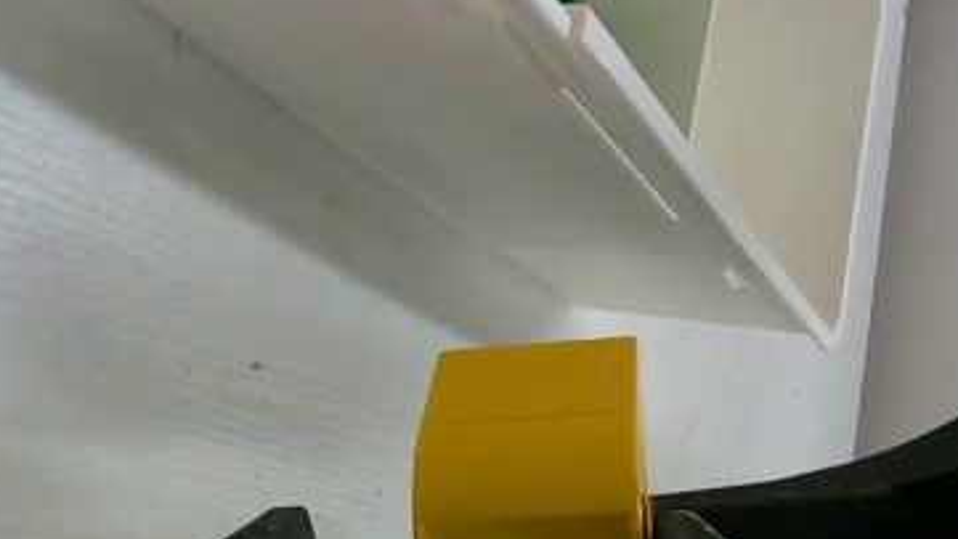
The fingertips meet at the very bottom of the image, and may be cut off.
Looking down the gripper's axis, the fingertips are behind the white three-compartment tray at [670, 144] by 94 millimeters.
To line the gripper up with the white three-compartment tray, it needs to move 33 millimeters right.
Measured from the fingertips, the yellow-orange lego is 15 millimeters away.
